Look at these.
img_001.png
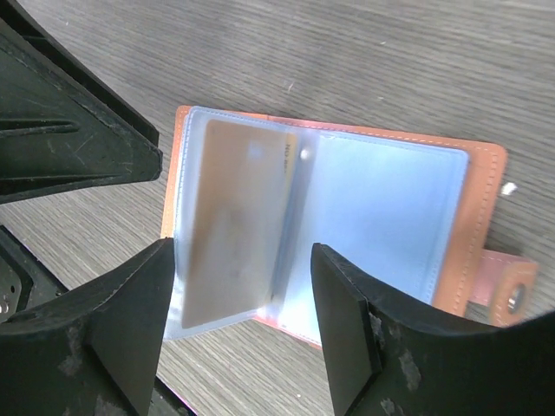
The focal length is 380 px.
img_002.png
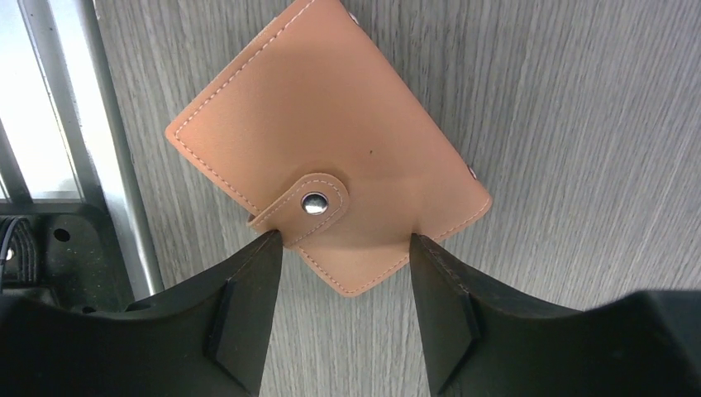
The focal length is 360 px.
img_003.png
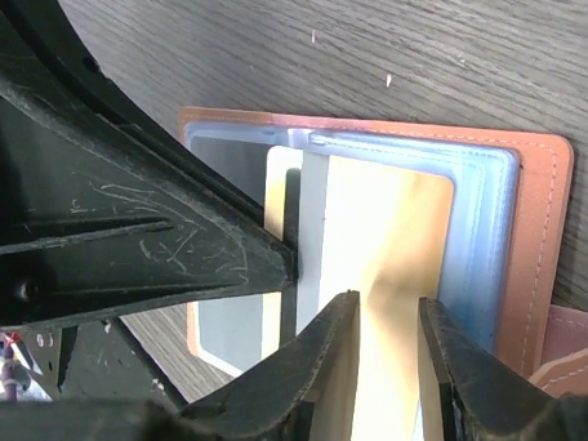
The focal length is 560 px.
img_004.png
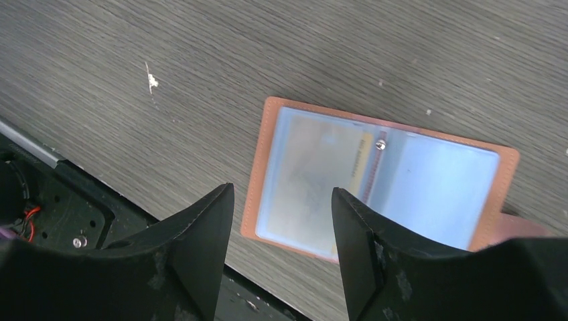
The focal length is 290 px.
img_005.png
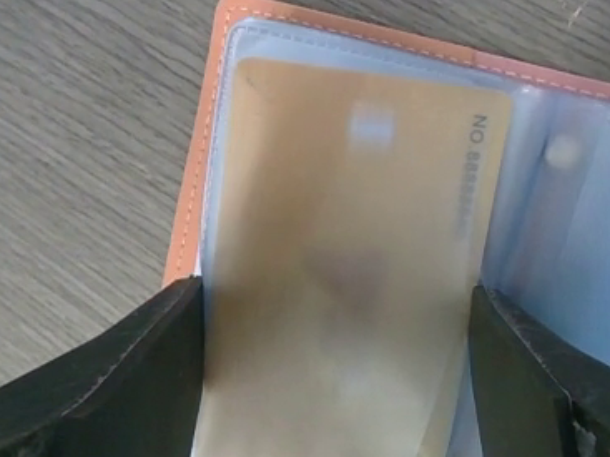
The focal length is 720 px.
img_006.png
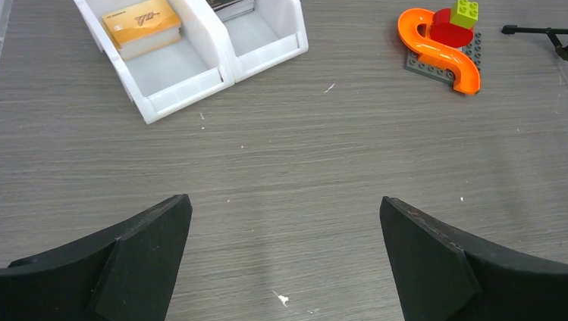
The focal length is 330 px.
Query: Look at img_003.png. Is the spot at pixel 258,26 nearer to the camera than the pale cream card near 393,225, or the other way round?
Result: The pale cream card near 393,225.
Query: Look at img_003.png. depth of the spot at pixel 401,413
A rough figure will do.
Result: 6 inches.
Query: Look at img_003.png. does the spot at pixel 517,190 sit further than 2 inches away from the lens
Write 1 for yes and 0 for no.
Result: 1
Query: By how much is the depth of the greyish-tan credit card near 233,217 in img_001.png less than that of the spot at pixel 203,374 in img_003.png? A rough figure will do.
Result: 4 inches.
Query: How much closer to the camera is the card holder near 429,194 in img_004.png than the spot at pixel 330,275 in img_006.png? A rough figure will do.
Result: 8 inches.
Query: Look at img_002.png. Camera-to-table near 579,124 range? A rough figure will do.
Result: 6 inches.
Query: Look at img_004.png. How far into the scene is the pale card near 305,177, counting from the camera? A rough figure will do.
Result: 8 inches.
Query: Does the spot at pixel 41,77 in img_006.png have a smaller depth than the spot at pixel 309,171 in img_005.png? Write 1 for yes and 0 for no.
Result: 0
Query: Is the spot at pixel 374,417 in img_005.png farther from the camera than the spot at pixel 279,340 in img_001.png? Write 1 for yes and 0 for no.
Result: 0
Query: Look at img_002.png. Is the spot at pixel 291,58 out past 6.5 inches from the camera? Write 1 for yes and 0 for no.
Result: 0
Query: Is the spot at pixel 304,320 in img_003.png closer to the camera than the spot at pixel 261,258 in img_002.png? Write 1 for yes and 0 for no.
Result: 0
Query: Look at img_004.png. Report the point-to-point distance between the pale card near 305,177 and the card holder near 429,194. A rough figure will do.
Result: 3 inches.
